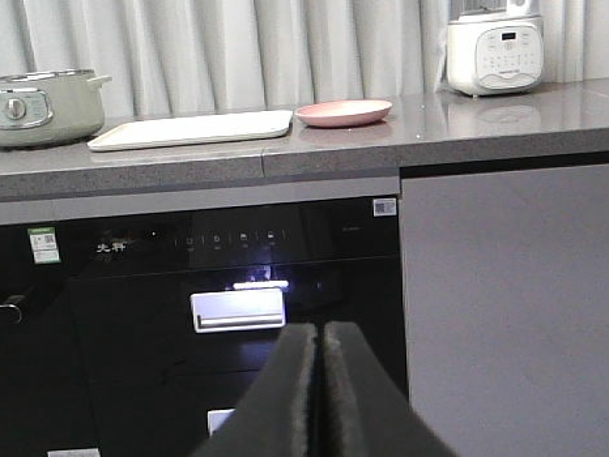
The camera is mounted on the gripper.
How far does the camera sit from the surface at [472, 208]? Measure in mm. Roughly 1100 mm.
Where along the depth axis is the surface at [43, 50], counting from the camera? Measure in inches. Roughly 66.0 in.
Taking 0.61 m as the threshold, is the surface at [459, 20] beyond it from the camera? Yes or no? Yes.
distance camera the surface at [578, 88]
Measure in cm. Roughly 149.1 cm.
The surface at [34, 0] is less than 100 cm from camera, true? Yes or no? No.
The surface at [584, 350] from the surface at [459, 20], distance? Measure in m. Roughly 0.774 m.
